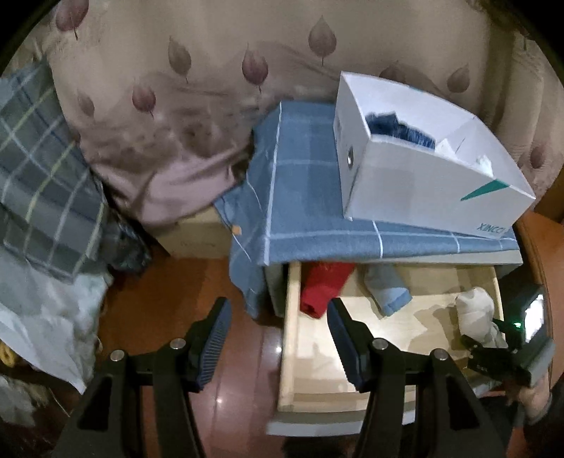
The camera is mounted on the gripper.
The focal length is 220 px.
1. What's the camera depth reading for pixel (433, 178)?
Approx. 170 mm.
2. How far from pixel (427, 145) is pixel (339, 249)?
Approx. 151 mm.
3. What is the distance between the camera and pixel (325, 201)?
Approx. 265 mm.
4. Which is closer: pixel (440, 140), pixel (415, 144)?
Pixel (415, 144).
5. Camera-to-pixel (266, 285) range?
Approx. 328 mm.
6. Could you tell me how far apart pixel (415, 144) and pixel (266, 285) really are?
Approx. 277 mm.
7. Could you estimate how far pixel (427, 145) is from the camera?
Approx. 170 mm.
